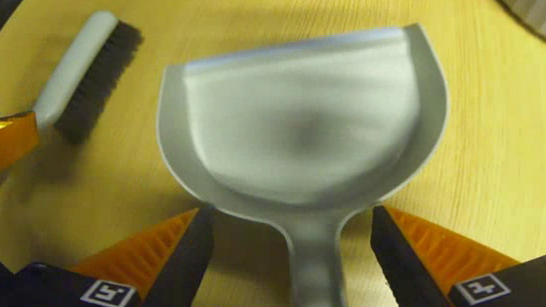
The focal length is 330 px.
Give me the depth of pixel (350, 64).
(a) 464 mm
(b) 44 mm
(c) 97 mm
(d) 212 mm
d
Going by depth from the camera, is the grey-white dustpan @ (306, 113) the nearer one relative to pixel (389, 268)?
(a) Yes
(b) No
b
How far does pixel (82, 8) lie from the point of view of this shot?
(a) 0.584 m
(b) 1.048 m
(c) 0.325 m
c
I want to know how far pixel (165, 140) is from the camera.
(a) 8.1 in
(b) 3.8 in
a
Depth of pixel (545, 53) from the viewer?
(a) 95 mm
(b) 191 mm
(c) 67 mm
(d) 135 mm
b
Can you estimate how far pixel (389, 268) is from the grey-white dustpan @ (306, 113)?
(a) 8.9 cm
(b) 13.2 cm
b
